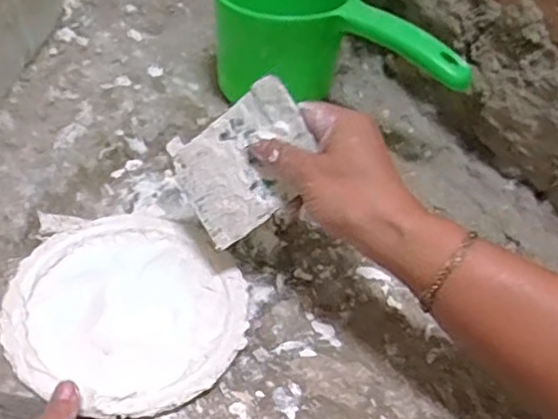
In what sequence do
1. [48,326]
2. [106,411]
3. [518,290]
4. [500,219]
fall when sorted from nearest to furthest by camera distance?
[518,290] → [106,411] → [48,326] → [500,219]

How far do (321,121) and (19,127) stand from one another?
322 mm

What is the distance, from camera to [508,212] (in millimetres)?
547

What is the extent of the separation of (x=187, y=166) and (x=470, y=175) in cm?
26.0

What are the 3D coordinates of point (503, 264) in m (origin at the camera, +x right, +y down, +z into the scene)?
(0.124, 0.032, 0.354)

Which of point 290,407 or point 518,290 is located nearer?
point 518,290

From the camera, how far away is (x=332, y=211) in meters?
0.382

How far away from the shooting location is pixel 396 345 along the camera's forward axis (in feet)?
1.543

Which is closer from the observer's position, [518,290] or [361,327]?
[518,290]

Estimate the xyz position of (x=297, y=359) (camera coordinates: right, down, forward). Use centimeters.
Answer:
(1.3, 11.1, 45.5)

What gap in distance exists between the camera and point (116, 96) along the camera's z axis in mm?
632

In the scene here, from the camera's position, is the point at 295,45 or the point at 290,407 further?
the point at 295,45

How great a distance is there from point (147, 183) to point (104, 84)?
5.68 inches

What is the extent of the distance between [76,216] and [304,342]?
0.735 ft

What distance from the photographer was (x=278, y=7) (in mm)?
577

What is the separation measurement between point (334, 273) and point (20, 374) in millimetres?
250

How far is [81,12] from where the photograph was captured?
715 mm

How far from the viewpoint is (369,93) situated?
65.2cm

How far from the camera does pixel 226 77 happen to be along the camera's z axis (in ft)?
2.028

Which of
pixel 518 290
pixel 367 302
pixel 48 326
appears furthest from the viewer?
pixel 367 302

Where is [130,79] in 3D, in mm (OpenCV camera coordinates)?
(-153, -132, 653)

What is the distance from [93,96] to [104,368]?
0.306m

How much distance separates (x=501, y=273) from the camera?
1.151 feet
